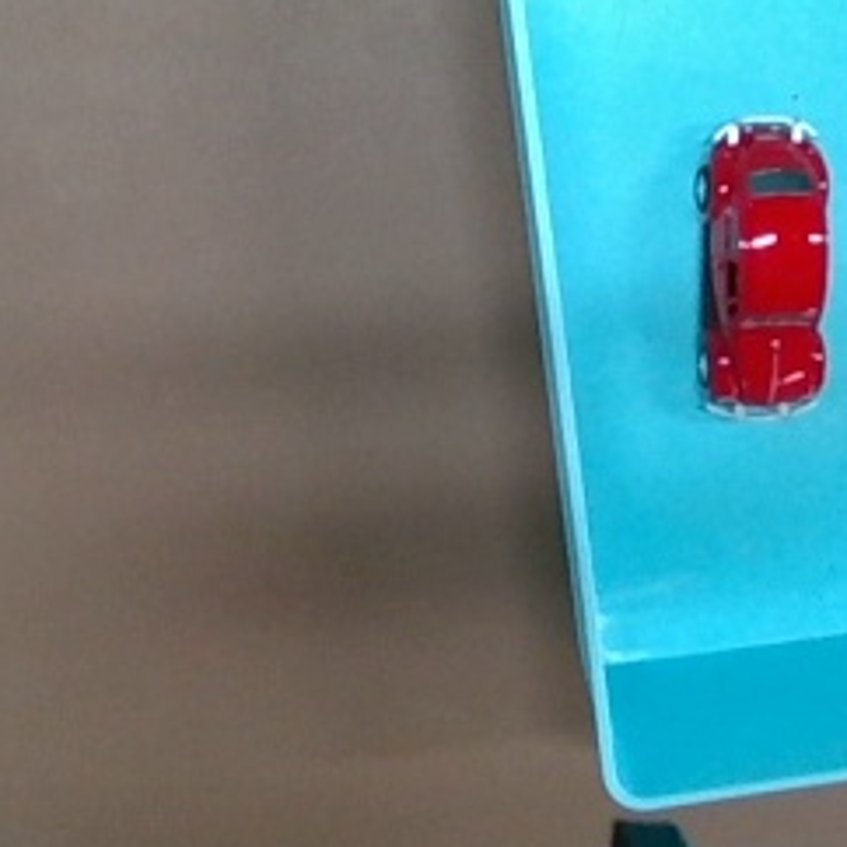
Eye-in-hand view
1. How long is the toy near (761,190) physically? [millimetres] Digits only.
114
